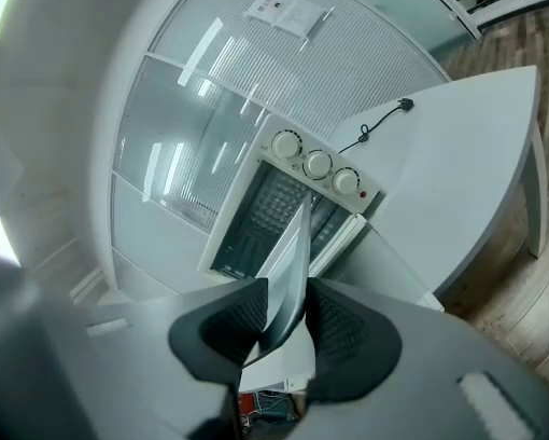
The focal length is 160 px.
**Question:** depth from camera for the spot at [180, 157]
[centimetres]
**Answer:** That's 108.0 cm.

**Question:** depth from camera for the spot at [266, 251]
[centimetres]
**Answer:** That's 58.9 cm.

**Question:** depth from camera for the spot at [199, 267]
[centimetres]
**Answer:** That's 40.2 cm.

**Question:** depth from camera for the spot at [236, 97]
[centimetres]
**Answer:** That's 85.6 cm.

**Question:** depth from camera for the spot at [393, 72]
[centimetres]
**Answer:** That's 64.0 cm.

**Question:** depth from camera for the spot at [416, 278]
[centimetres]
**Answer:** That's 15.9 cm.

